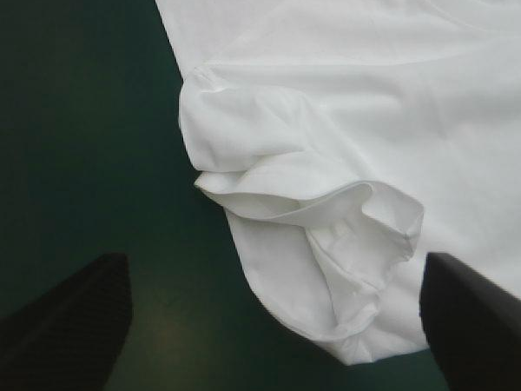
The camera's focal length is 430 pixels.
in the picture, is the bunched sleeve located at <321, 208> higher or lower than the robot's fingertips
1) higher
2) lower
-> 1)
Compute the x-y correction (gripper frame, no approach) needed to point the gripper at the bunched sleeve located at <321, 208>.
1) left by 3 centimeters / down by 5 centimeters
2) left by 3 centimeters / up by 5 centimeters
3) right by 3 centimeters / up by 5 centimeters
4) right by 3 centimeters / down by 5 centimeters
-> 4)
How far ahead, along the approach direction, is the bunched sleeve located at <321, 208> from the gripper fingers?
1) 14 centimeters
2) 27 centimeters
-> 1)
